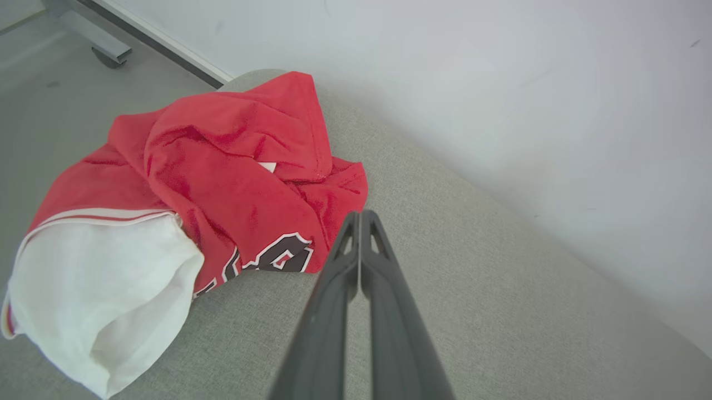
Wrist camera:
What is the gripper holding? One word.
Nothing

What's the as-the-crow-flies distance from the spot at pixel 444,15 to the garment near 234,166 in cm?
31.4 centimeters

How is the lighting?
Bright and even

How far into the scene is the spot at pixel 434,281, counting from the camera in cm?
30.6 centimeters

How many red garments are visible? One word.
One

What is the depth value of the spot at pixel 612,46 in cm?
29.7 centimeters

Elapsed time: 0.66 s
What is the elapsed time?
0.66 s

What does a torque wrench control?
How tightly a fastener is turned

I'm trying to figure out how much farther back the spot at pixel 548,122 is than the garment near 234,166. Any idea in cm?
12.3 centimeters

